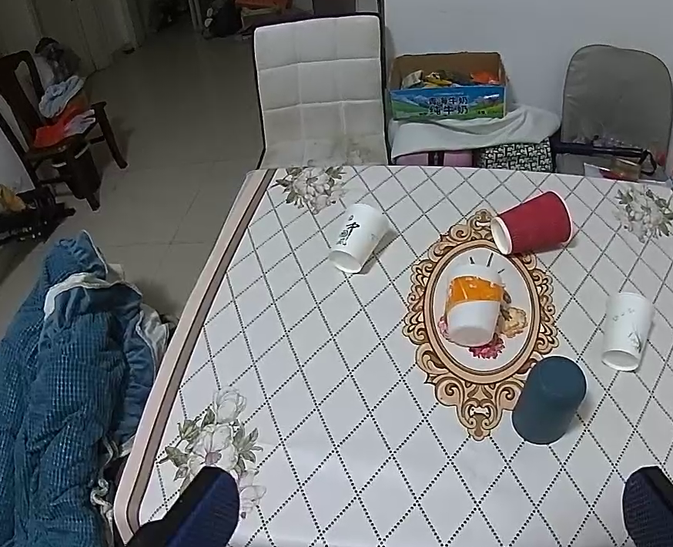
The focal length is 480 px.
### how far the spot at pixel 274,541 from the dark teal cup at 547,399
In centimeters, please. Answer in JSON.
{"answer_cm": 33.9}

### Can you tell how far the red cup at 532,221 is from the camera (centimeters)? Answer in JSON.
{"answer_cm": 66.1}

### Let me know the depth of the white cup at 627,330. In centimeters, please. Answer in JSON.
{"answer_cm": 52.0}

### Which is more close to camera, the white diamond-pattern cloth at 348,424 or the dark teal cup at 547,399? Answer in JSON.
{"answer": "dark teal cup"}

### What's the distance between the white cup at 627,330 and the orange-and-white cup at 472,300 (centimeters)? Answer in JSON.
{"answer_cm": 21.0}

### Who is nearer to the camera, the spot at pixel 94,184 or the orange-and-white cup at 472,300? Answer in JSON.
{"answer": "orange-and-white cup at 472,300"}

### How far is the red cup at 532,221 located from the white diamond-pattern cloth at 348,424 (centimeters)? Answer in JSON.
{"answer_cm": 39.9}

